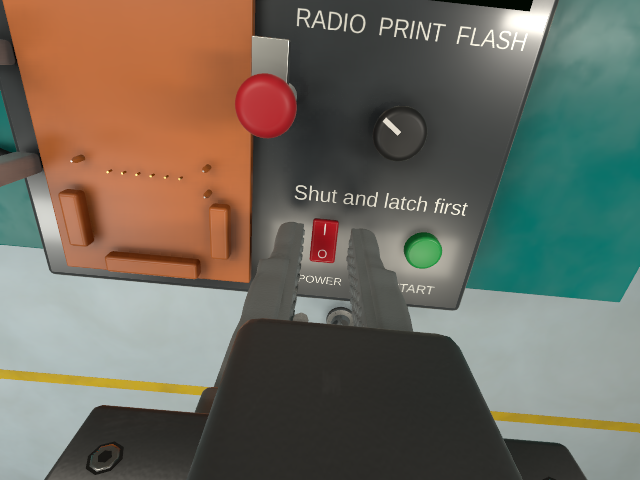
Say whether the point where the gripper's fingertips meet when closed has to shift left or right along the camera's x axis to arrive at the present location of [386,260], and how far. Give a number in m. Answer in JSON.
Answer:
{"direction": "right", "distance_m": 0.035}

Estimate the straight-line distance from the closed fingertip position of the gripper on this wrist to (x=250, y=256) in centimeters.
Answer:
5.2

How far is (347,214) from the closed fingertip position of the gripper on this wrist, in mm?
30

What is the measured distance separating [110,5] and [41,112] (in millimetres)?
60

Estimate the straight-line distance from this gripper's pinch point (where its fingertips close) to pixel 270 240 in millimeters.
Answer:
43

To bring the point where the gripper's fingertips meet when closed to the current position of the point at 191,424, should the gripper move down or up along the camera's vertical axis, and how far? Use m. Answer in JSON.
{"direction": "down", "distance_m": 0.029}

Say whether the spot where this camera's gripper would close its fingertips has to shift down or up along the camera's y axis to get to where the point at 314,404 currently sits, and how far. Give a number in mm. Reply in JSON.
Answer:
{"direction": "down", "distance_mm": 17}

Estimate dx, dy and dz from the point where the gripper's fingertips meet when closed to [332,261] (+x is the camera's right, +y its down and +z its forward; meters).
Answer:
(0.004, 0.011, 0.026)

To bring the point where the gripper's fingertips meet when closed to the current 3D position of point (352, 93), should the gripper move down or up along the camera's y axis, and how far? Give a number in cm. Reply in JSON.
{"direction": "up", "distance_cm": 6.9}

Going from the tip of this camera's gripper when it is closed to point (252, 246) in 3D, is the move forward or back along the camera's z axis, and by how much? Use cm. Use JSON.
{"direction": "forward", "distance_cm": 3.2}

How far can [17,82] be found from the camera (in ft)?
0.55

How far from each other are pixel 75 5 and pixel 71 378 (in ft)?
5.28

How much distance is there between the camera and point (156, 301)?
1198 millimetres

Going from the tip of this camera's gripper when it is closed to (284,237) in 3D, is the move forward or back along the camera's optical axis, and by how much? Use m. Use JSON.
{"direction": "back", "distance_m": 0.021}

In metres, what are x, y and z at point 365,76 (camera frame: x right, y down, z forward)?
(0.021, -0.075, 0.162)

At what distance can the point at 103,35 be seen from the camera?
15.2 centimetres

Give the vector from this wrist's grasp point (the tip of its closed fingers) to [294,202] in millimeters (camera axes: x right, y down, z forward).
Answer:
(-16, -21, 21)

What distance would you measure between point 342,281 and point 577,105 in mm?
175

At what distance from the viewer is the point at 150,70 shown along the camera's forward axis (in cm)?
15.7

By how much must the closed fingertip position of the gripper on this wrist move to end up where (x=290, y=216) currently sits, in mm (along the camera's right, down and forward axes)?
(-19, -13, 24)
